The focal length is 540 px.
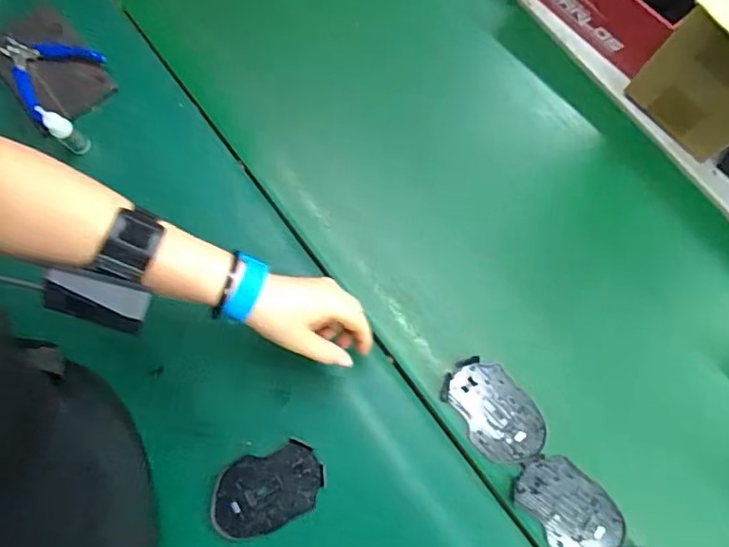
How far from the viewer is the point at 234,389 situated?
560 mm

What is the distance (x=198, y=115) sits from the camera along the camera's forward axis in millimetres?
628

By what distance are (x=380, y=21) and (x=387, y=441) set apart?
1.771 feet

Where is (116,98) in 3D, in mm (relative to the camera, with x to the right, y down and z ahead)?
(-283, -199, 635)

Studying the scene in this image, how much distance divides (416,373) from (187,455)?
0.798 feet

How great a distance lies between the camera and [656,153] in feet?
2.06

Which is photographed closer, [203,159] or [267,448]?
[267,448]

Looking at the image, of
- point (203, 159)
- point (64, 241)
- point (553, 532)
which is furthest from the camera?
point (203, 159)

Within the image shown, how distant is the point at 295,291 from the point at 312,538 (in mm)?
249

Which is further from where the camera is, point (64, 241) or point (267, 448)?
point (267, 448)

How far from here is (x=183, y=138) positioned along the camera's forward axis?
2.047ft

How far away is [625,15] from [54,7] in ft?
2.14

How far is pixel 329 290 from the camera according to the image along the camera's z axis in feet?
1.56

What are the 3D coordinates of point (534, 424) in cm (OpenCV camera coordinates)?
(17.3, 15.4, 53.8)

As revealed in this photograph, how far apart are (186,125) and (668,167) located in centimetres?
55.9

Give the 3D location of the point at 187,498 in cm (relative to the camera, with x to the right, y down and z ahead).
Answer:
(-17.3, 22.0, 53.0)

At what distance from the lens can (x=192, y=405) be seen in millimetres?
556

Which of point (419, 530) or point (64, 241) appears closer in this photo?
point (64, 241)

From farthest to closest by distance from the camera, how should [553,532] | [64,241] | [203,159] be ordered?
[203,159]
[553,532]
[64,241]

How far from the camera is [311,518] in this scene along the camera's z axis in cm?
52.7

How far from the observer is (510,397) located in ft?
1.79

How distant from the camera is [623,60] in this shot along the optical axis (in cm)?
63.1

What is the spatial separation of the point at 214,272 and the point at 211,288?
0.045ft
